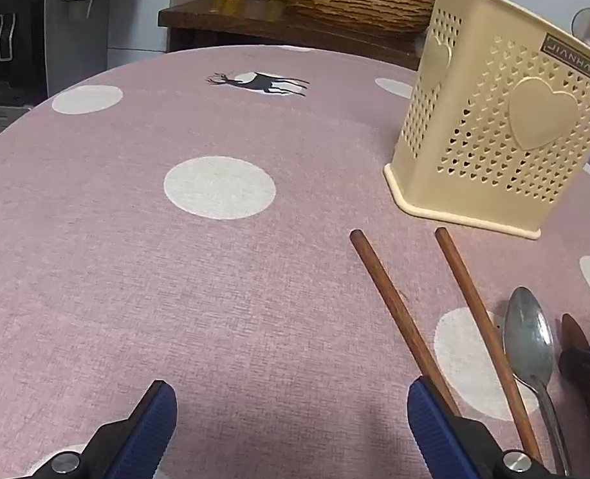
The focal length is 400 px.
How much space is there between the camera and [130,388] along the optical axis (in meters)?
0.137

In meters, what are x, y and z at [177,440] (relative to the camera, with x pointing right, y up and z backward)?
(-0.043, -0.072, -0.125)

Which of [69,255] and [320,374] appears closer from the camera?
[320,374]

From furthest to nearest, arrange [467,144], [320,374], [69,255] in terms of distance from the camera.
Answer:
[467,144]
[69,255]
[320,374]

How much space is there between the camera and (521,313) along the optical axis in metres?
0.181

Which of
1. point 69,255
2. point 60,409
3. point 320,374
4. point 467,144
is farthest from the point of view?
point 467,144

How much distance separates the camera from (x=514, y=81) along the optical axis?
0.624ft

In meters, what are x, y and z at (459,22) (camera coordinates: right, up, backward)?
(0.091, 0.124, -0.184)

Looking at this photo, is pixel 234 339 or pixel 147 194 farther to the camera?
pixel 147 194

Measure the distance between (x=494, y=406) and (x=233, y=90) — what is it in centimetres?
34.6

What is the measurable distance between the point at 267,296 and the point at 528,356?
13.7 cm

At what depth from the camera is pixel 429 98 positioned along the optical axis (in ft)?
0.745

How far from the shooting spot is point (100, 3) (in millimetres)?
702

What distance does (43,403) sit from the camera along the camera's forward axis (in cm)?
12.2

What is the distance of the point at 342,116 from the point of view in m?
0.366

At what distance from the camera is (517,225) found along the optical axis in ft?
0.884

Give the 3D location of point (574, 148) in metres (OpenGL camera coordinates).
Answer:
(0.191, 0.068, -0.218)

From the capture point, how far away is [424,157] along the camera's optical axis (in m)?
0.238

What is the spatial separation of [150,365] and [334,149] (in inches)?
8.80

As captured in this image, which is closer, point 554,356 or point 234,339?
point 234,339

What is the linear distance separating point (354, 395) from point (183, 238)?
0.118 meters

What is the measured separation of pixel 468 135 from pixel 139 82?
1.028ft

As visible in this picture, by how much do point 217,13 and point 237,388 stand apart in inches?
31.03
